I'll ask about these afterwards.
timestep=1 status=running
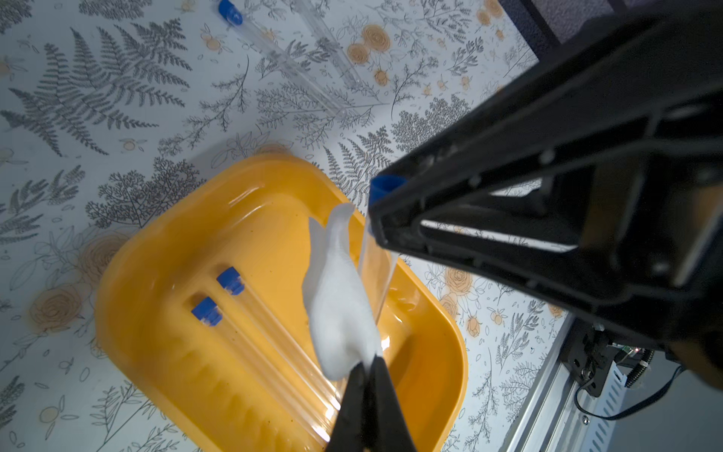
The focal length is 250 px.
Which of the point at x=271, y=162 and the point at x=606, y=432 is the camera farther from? the point at x=606, y=432
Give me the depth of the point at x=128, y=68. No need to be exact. 227 millimetres
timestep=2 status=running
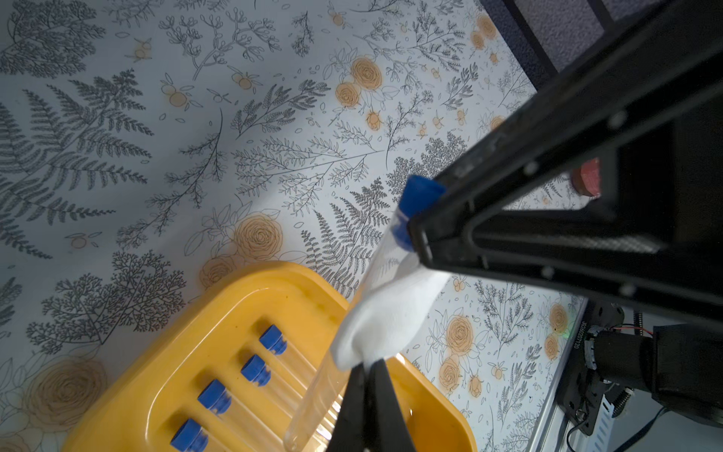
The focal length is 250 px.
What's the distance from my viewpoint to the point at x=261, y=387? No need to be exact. 199 millimetres
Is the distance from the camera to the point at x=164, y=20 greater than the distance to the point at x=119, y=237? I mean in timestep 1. yes
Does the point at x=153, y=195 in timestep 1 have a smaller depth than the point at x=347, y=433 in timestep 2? no
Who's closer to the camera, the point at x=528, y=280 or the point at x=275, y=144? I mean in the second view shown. the point at x=528, y=280
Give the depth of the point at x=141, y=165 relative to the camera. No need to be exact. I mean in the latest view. 198 millimetres
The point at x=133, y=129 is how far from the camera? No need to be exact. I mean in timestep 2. 200 millimetres
